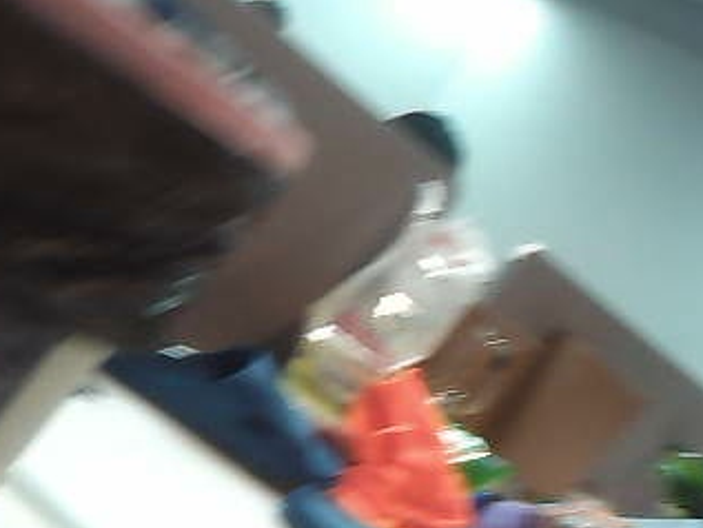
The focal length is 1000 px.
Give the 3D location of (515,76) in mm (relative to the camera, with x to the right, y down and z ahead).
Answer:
(927, -1064, 5875)

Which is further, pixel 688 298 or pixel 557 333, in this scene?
pixel 688 298

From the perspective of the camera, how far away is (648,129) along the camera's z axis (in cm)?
543.8

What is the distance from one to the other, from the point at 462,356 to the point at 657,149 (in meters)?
4.466

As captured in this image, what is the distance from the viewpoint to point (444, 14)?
19.952 feet

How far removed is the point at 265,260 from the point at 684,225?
14.680 ft

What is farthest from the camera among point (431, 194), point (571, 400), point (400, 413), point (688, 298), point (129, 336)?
point (688, 298)

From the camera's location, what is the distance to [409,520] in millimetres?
1025

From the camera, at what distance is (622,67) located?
562.7 cm

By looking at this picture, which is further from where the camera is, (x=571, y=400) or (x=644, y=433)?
(x=644, y=433)

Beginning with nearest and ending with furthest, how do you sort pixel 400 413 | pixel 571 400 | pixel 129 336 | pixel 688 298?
pixel 129 336
pixel 400 413
pixel 571 400
pixel 688 298

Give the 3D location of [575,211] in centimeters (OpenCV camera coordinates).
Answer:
(117.1, -27.1, 542.4)

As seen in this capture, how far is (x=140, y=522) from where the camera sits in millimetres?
700

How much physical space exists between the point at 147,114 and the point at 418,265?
83.1cm

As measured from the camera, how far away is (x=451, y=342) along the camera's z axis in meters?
1.202

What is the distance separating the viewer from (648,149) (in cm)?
539.7

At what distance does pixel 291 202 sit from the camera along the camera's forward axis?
1.043 m

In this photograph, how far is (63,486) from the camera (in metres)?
0.667

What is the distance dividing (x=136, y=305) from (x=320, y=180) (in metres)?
0.699

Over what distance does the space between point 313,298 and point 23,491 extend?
1.819 feet

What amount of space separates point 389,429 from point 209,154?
72.6 cm

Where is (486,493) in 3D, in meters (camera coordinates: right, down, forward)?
(0.147, 0.251, 1.104)
